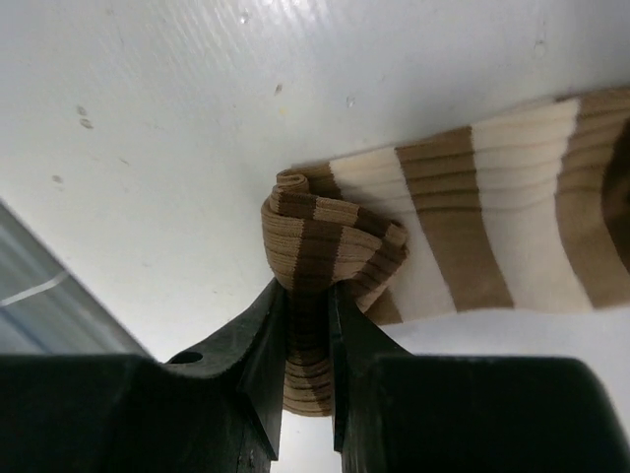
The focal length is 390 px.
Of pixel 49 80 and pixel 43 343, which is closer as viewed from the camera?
pixel 49 80

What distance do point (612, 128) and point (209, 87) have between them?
12.4 cm

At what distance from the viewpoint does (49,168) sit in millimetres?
173

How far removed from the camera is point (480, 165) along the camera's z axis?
12.2 cm

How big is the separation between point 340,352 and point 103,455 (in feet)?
0.175

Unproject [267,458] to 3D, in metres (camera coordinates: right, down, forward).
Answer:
(-0.012, 0.049, 0.084)

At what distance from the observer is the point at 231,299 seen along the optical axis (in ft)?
0.638

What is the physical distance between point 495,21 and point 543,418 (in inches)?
4.20

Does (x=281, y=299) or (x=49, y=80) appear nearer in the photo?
(x=281, y=299)

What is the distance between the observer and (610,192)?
0.373ft

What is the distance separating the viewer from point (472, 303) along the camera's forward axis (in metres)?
0.154

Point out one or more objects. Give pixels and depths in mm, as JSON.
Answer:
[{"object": "brown sock", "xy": [463, 217], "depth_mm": 133}, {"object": "white table", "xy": [197, 99], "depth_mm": 137}]

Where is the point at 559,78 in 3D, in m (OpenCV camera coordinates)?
(0.066, -0.044, 0.107)

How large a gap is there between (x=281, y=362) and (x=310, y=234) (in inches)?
1.59

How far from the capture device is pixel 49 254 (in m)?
0.209

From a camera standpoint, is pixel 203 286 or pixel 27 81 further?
pixel 203 286

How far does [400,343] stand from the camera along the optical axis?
183mm

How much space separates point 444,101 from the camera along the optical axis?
11.8cm
